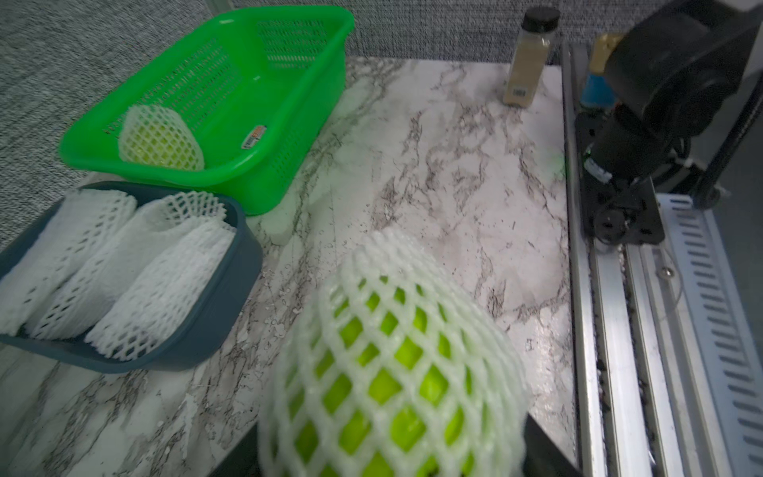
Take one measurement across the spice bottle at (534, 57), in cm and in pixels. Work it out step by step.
Actual size ≈ 4.3 cm
Edges: (514, 52), (547, 60)
Size in the image = √((547 - 514)² + (60 - 52)²) = 34 px
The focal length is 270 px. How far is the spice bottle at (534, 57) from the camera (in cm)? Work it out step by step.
Distance = focal length × actual size / size in the image = 270 × 4.3 / 34 = 34.1 cm
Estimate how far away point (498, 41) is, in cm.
52.0
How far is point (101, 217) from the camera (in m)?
0.25
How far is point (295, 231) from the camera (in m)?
0.32
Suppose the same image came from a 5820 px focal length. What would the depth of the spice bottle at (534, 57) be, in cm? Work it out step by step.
Distance = focal length × actual size / size in the image = 5820 × 4.3 / 34 = 736.1 cm
